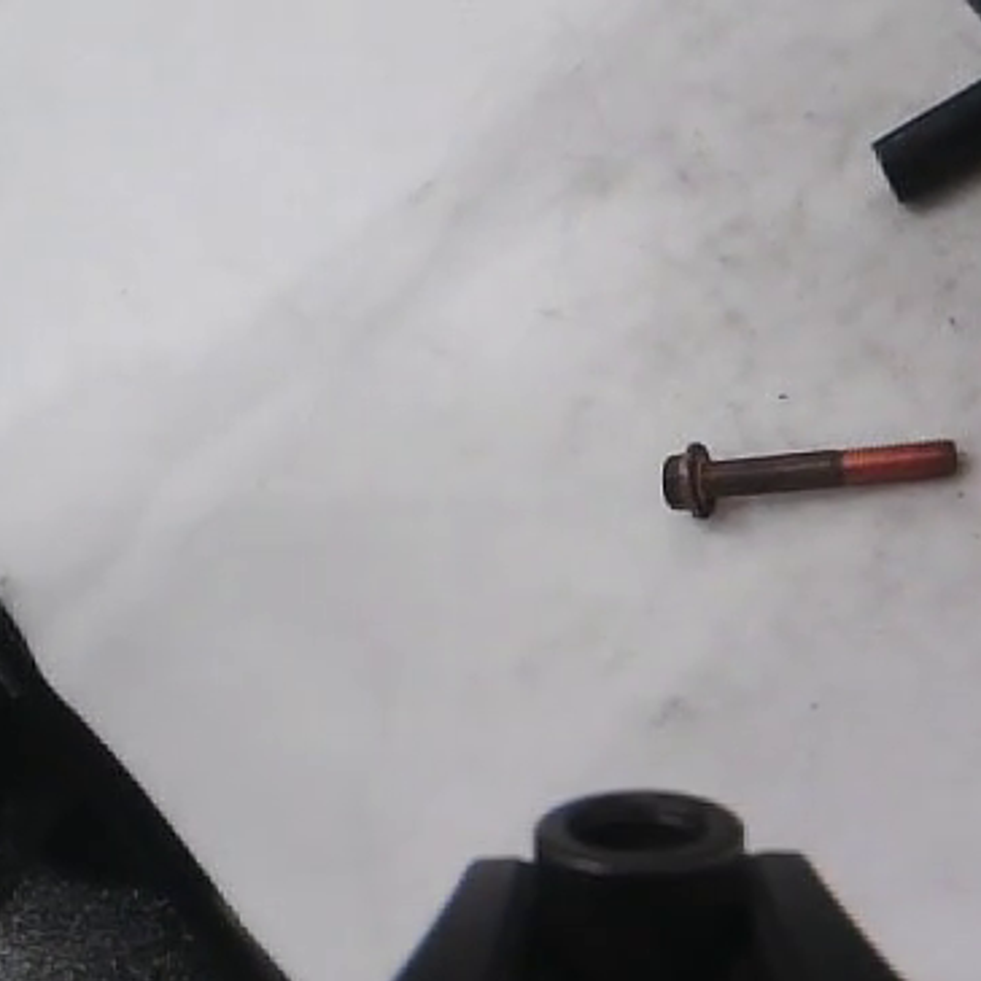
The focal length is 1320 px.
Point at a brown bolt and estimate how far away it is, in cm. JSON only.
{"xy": [696, 478], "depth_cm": 34.2}
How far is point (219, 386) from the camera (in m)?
0.462
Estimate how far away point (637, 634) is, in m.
0.347
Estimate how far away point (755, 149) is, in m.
0.395
